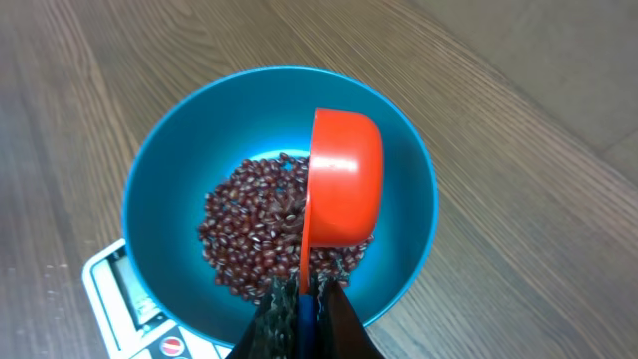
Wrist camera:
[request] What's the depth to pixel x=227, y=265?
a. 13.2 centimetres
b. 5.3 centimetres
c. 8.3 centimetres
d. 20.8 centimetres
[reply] d. 20.8 centimetres
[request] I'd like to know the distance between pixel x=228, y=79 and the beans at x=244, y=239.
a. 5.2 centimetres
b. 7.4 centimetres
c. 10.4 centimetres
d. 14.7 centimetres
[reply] c. 10.4 centimetres
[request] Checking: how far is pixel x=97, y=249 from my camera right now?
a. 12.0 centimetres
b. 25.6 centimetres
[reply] b. 25.6 centimetres
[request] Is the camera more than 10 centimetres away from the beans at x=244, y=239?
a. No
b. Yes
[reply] b. Yes
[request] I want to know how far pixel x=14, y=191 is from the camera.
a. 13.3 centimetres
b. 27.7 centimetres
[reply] b. 27.7 centimetres
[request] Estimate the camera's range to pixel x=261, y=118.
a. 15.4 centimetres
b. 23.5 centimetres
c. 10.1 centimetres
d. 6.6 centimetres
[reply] b. 23.5 centimetres
